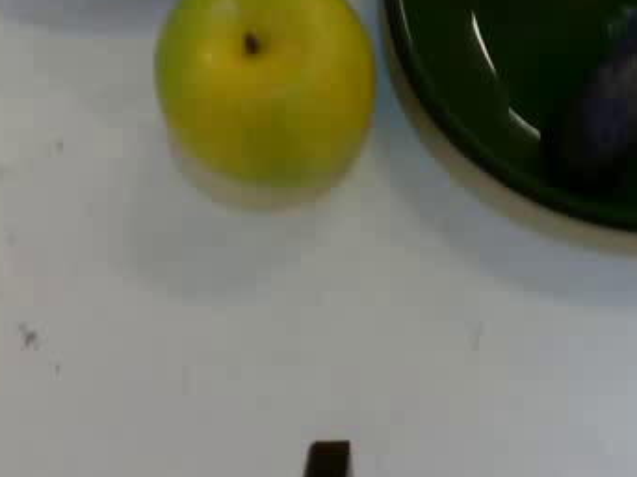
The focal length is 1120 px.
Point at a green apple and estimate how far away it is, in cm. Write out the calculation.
Pixel: (264, 58)
Edge pixels: (156, 73), (374, 73)
Apparent size = 374 - 156 = 218 px
Real size: about 8.0 cm
Depth = focal length * real size / apparent size = 1120 * 8.0 / 218 = 41.1 cm
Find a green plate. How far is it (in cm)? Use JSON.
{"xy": [498, 30], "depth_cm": 45.5}
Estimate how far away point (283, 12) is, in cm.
40.6
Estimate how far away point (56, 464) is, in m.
0.453
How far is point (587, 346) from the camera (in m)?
0.431
